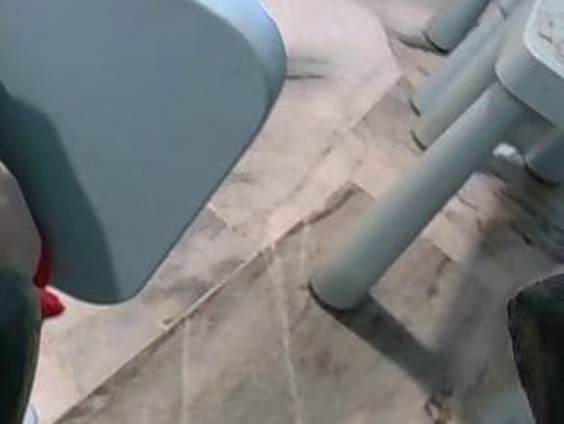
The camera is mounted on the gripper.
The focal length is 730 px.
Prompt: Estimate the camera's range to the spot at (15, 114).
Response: approx. 325 millimeters

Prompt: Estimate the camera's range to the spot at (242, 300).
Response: approx. 1028 millimeters

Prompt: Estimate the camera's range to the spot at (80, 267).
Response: approx. 378 millimeters

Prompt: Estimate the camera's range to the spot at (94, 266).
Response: approx. 374 millimeters

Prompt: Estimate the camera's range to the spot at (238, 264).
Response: approx. 1064 millimeters

